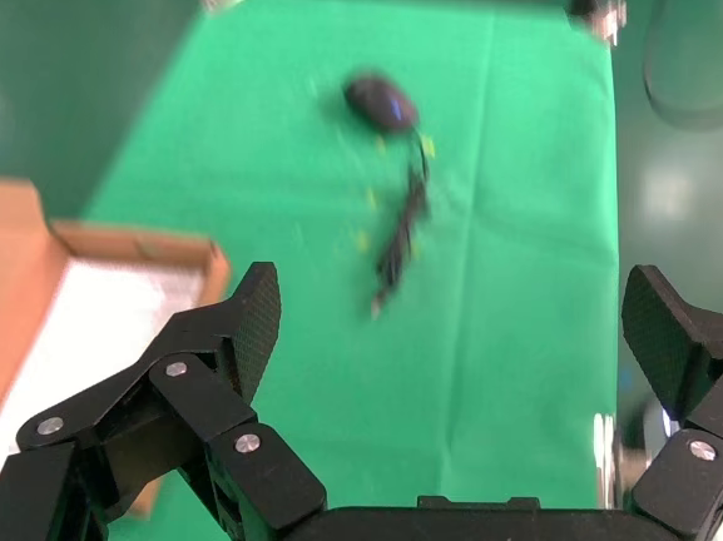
<question>From end to end, how long is the mouse @ (379,102)?</question>
<answer>around 3.7 inches</answer>
<question>Before I do anything, I need to know how wide the mouse @ (379,102) is.</question>
<answer>Somewhere near 2.1 inches.</answer>
<question>distance from camera to the mouse @ (379,102)?</question>
<answer>The depth is 24.4 inches.</answer>
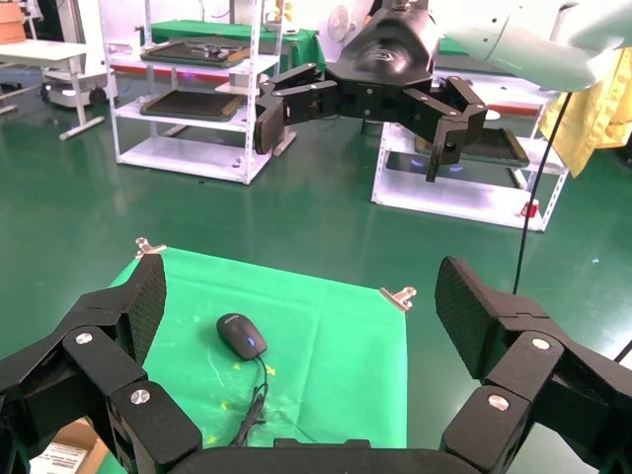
<question>distance from camera to the mouse @ (240,335)?</question>
<answer>The depth is 27.8 inches.</answer>
